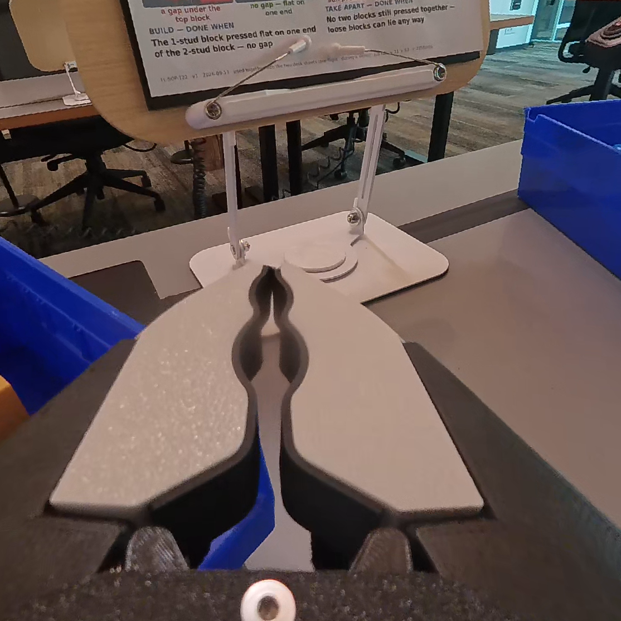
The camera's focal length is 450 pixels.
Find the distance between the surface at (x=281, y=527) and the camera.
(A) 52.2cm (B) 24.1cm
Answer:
(B)
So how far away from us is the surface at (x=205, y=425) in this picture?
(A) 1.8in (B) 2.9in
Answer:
(B)
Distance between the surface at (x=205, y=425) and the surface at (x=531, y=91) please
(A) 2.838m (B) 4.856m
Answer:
(B)
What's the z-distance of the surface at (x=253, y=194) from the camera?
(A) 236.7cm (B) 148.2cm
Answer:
(A)
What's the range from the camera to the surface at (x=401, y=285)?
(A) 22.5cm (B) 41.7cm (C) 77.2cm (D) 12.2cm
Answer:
(B)
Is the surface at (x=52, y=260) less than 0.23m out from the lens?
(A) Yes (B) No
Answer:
(B)
